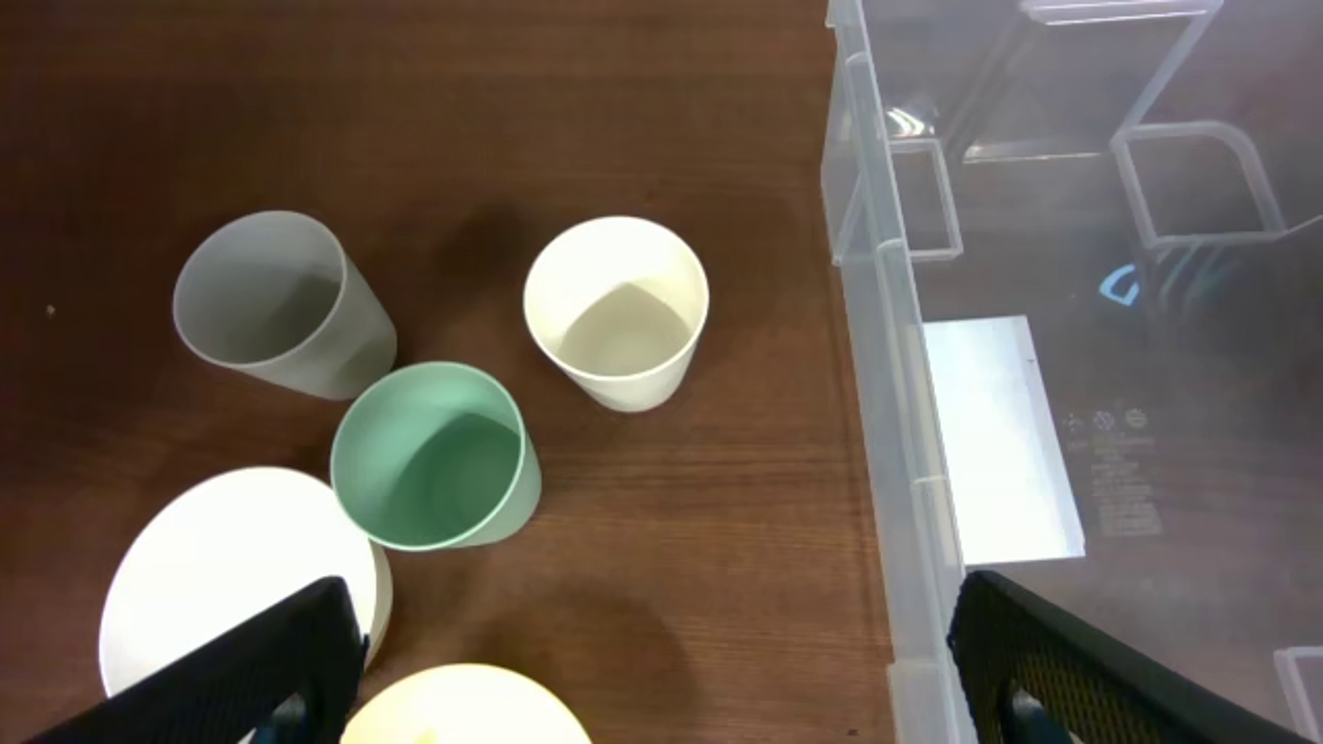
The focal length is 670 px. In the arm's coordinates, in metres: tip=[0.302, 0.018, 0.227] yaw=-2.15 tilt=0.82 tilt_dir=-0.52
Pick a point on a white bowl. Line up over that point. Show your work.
White bowl: at (255, 534)
Where the gripper would land: (690, 622)
Error right in the image ≈ -0.213 m
Error up in the image ≈ 0.037 m
Image right, in the arm's axes = (cos(yaw), sin(yaw)) = (cos(-2.15), sin(-2.15)) = (-0.547, -0.837)
Image up, in the arm's axes = (-sin(yaw), cos(yaw)) = (0.837, -0.547)
Move = error right × image right + error up × image up = -0.213 × (-0.547, -0.837) + 0.037 × (0.837, -0.547) = (0.147, 0.158) m
New position = tip + move = (0.302, 0.018) + (0.147, 0.158) = (0.449, 0.176) m
Length of the move = √(0.147² + 0.158²) = 0.216 m
Lined up already (within 0.02 m)? 0.216 ≥ 0.02, so no
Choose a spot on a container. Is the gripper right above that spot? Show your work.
Container: at (1071, 153)
Where the gripper would land: (690, 622)
Error right in the image ≈ 0.223 m
Error up in the image ≈ 0.258 m
Image right, in the arm's axes = (cos(yaw), sin(yaw)) = (cos(-2.15), sin(-2.15)) = (-0.547, -0.837)
Image up, in the arm's axes = (-sin(yaw), cos(yaw)) = (0.837, -0.547)
Move = error right × image right + error up × image up = 0.223 × (-0.547, -0.837) + 0.258 × (0.837, -0.547) = (0.094, -0.328) m
New position = tip + move = (0.302, 0.018) + (0.094, -0.328) = (0.396, -0.310) m
Length of the move = √(0.094² + (-0.328)²) = 0.341 m
Lined up (within 0.02 m)? 0.341 ≥ 0.02, so no
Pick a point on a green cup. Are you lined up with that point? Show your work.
Green cup: at (435, 457)
Where the gripper would land: (690, 622)
Error right in the image ≈ -0.129 m
Error up in the image ≈ 0.076 m
Image right, in the arm's axes = (cos(yaw), sin(yaw)) = (cos(-2.15), sin(-2.15)) = (-0.547, -0.837)
Image up, in the arm's axes = (-sin(yaw), cos(yaw)) = (0.837, -0.547)
Move = error right × image right + error up × image up = -0.129 × (-0.547, -0.837) + 0.076 × (0.837, -0.547) = (0.134, 0.066) m
New position = tip + move = (0.302, 0.018) + (0.134, 0.066) = (0.436, 0.084) m
Length of the move = √(0.134² + 0.066²) = 0.149 m
Lined up (within 0.02 m)? 0.149 ≥ 0.02, so no
